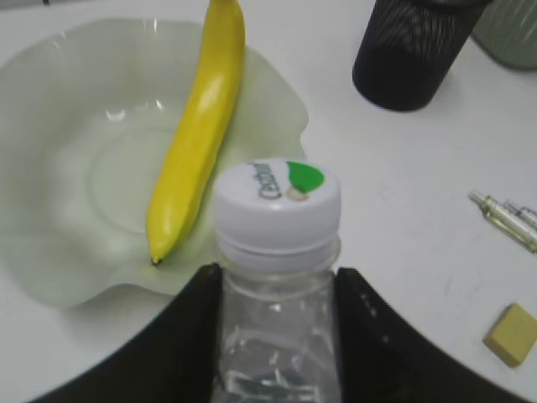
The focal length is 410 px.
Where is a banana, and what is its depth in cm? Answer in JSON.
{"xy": [193, 153], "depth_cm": 27.1}
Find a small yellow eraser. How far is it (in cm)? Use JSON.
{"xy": [512, 337], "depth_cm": 25.1}
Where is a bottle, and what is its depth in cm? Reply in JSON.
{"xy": [277, 206], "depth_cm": 8.8}
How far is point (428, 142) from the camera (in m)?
0.35
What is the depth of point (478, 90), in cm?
39.2
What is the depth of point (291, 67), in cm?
38.3
